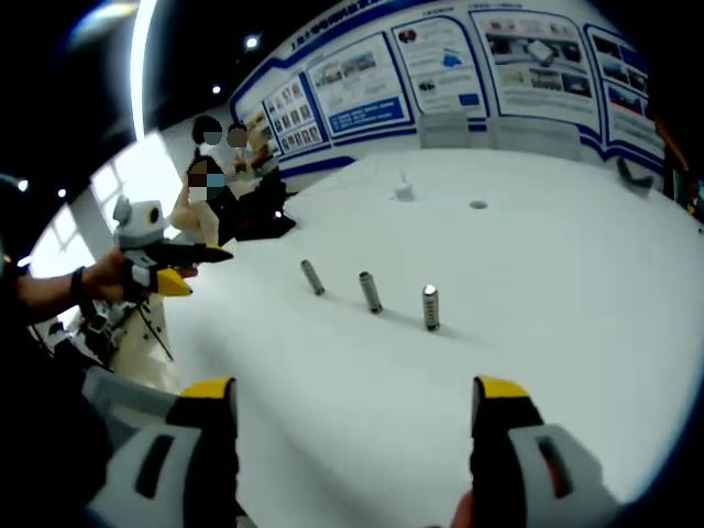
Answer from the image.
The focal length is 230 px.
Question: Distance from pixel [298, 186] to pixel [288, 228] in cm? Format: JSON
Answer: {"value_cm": 338.6}

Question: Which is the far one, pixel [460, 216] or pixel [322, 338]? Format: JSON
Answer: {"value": "pixel [460, 216]"}

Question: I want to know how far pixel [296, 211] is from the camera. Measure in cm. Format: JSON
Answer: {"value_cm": 68.9}

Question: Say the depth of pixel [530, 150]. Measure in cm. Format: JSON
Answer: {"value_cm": 62.8}

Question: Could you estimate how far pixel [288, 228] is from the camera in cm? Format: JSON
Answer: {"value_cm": 58.1}

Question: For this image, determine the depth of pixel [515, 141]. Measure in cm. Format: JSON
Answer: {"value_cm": 65.4}

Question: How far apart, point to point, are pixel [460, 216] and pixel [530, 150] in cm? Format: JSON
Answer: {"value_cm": 67.7}

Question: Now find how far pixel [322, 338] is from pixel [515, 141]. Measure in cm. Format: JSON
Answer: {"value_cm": 99.5}

